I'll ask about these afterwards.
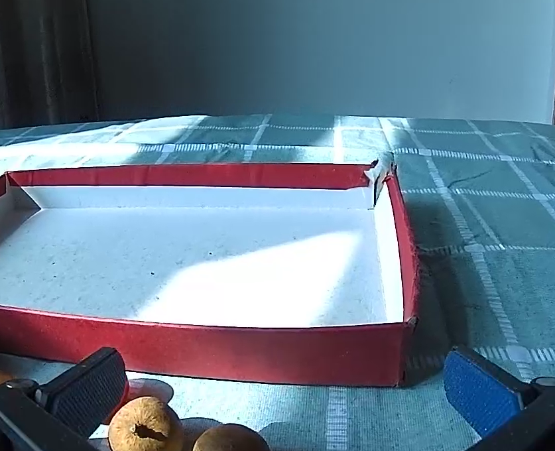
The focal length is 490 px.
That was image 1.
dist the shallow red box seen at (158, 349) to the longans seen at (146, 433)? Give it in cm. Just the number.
4.8
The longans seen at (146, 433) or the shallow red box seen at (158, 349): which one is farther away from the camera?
shallow red box
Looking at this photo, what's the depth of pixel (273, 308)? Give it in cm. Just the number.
26.4
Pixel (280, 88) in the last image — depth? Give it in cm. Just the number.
117.8
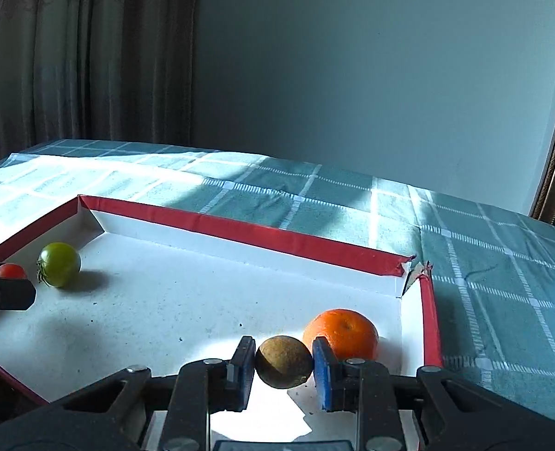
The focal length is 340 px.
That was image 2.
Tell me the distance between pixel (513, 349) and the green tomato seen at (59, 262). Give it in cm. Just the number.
35.1
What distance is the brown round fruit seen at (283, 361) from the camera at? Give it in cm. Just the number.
12.4
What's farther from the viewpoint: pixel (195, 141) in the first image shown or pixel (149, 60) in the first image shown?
pixel (149, 60) in the first image shown
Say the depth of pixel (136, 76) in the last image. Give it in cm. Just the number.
105.9
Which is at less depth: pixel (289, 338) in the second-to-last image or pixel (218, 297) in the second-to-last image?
pixel (289, 338) in the second-to-last image
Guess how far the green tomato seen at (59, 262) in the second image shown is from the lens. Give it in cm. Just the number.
21.7
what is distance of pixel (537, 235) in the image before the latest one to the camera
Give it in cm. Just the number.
32.6
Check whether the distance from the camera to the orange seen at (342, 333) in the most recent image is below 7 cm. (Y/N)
N
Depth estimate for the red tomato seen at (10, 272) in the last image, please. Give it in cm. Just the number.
16.2
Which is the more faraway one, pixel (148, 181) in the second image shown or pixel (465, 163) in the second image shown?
pixel (465, 163) in the second image shown
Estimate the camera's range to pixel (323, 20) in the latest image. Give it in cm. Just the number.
92.7
